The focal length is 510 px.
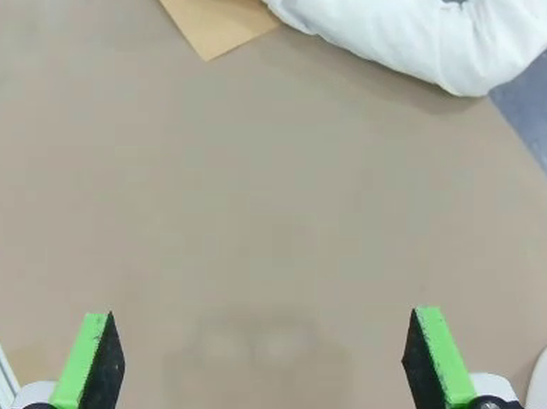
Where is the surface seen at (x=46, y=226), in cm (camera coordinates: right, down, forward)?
(-22.9, 2.4, 48.3)

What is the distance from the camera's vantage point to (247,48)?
55.5cm

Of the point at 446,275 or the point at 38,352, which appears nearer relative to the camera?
the point at 38,352

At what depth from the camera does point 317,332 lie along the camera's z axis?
0.468 metres

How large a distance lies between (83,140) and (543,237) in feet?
1.669

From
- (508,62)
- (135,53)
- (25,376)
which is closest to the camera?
(25,376)

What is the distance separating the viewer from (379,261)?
0.491 metres

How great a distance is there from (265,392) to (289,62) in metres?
0.348

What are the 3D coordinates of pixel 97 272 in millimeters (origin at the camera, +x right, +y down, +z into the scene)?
(-170, 67, 472)

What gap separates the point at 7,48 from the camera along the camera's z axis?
54.2 cm

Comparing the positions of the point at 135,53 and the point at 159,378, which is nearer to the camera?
the point at 159,378

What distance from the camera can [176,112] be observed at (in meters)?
0.526

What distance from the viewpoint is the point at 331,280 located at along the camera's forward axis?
19.02 inches

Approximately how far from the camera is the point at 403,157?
52.6cm

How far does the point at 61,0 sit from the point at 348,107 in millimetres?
379

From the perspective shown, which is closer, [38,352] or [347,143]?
[38,352]

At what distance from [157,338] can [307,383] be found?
0.475ft

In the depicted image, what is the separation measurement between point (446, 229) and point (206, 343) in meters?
0.265

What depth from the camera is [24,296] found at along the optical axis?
460mm

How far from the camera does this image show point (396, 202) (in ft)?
1.676

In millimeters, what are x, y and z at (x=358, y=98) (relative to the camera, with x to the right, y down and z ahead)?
(93, -115, 544)

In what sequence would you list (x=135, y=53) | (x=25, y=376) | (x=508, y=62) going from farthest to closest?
(x=135, y=53), (x=508, y=62), (x=25, y=376)

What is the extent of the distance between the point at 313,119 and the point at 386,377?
27.2 centimetres
